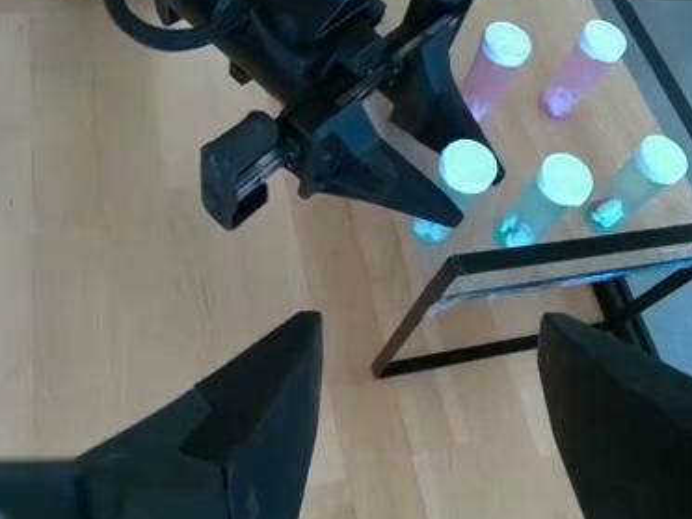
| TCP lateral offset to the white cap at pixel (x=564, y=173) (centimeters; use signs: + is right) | +8.3 |
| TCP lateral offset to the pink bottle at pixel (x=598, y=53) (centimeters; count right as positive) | +12.0 |
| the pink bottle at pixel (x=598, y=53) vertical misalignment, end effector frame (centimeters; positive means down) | -3.6 |
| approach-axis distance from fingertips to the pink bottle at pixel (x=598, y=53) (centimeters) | 26.7 |
